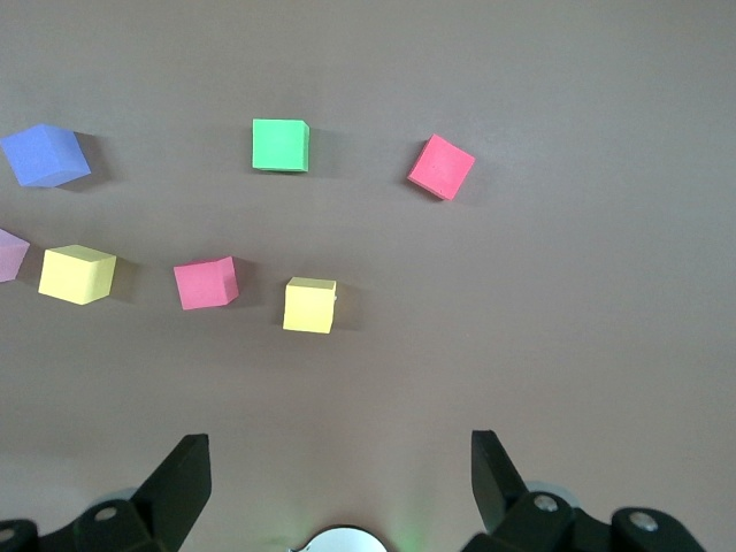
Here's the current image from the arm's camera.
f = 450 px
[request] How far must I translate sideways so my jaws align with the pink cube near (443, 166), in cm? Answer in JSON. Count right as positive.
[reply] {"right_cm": 10.5}
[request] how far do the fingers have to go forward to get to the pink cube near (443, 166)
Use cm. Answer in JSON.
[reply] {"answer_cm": 41.0}
